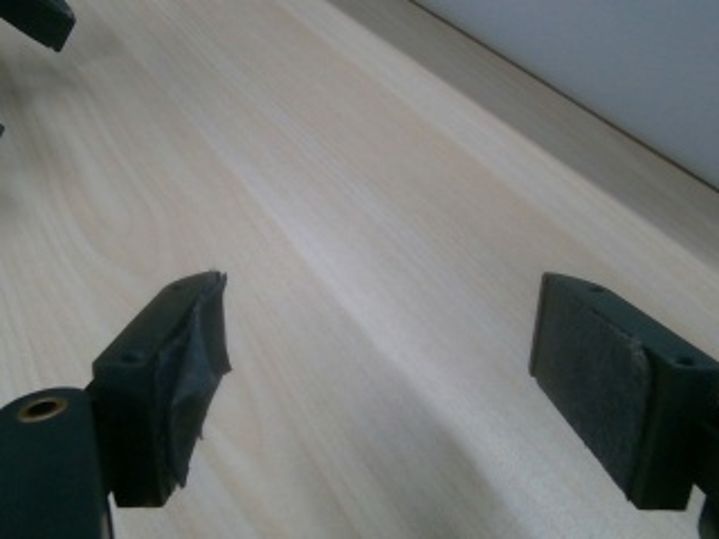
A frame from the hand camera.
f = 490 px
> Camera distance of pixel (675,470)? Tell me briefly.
71 mm from the camera.
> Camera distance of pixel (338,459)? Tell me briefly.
139 mm from the camera.
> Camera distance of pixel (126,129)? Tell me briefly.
215 mm from the camera.
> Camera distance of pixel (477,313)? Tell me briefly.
164 mm from the camera.
